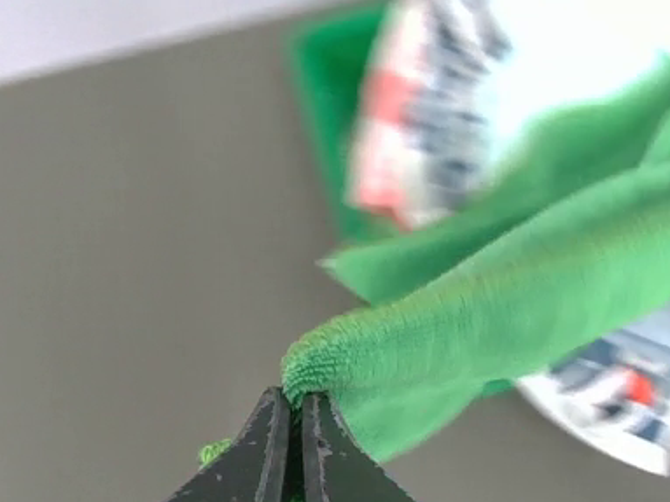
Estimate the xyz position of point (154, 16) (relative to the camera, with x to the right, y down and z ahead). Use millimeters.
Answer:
(-126, -163, 487)

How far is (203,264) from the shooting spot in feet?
1.563

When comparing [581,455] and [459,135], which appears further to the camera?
[581,455]

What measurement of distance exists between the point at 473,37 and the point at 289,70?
0.521 ft

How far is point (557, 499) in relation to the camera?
0.418 meters

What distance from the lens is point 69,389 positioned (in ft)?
1.503

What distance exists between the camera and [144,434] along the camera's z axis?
446 mm

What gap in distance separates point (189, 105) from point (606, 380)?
0.339 meters

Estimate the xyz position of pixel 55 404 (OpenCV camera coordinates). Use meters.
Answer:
(-0.192, 0.105, 0.456)

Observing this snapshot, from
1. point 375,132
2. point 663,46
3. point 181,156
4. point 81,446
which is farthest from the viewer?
point 181,156

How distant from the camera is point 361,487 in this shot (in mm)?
88

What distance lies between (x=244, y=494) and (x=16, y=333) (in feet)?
1.453

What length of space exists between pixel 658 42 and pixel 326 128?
7.76 inches

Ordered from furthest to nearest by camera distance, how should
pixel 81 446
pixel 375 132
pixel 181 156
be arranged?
pixel 181 156 → pixel 81 446 → pixel 375 132

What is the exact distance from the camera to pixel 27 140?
0.511 meters

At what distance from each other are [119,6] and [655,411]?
1.377 ft

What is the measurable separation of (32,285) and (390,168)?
0.888 feet

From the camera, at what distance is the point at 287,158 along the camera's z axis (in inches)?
19.43

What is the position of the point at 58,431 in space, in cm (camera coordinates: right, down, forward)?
(-18.8, 12.2, 45.1)

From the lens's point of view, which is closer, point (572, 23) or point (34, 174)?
point (572, 23)

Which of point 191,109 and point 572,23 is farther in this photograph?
point 191,109

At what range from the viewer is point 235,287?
1.544 ft

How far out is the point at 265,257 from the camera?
0.475 meters
